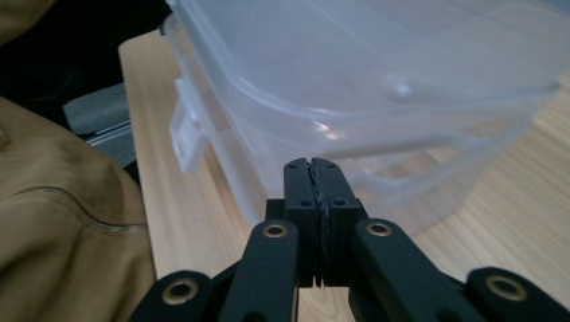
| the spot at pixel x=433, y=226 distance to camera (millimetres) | 240 |
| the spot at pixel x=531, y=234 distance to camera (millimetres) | 225 |
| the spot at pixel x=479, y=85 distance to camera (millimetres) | 332 |
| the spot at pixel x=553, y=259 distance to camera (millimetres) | 212 |
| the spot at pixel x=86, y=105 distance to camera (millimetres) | 1448 |
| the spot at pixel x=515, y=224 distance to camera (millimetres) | 231 |
